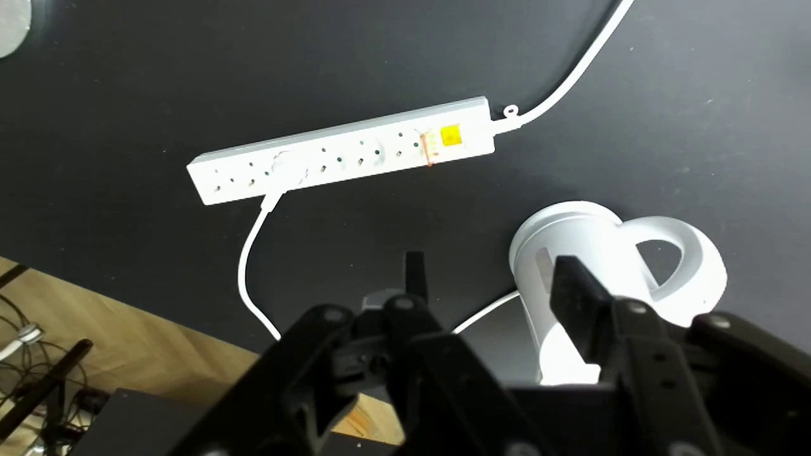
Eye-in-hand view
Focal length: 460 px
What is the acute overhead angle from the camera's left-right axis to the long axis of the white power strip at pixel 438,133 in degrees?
13
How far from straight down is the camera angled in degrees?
29
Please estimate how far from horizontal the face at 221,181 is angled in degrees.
10
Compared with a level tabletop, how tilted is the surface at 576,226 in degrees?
89
